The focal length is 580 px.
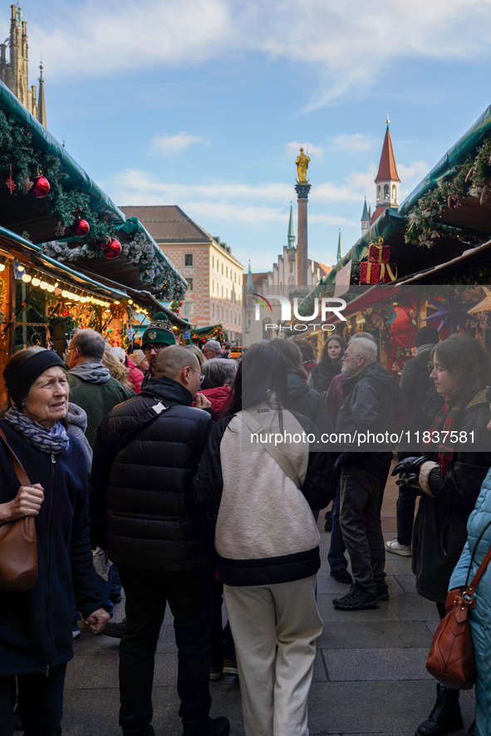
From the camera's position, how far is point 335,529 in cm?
465

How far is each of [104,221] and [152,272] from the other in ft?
10.3

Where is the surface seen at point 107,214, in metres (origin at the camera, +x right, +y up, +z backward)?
(-1.89, 2.10, -7.93)

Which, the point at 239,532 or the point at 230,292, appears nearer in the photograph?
the point at 239,532

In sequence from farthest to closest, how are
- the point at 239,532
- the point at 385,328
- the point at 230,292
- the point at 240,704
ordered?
the point at 230,292
the point at 385,328
the point at 240,704
the point at 239,532

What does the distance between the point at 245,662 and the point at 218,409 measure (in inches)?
67.2

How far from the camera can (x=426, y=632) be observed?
3629 mm

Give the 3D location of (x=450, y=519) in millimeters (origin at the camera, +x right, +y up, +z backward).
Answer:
(944, -697, -2656)

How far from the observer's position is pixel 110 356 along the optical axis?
4.54 meters

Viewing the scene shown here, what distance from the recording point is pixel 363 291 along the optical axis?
712 cm

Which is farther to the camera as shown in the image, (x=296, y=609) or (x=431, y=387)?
(x=431, y=387)

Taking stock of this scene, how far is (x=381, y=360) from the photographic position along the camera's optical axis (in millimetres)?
7238

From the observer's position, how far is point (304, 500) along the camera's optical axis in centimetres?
242

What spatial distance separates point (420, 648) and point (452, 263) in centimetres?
302

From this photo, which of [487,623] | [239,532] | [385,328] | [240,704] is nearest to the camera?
[487,623]

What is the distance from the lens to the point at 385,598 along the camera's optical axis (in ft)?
13.6

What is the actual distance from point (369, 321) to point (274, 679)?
17.1ft

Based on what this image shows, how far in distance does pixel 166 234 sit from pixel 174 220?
212cm

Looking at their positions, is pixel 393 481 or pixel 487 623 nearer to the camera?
pixel 487 623

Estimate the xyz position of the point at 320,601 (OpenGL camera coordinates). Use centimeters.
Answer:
(53, -167, -413)

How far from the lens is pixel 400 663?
3.24m

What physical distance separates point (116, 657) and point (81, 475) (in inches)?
65.4

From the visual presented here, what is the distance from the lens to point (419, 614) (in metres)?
3.89
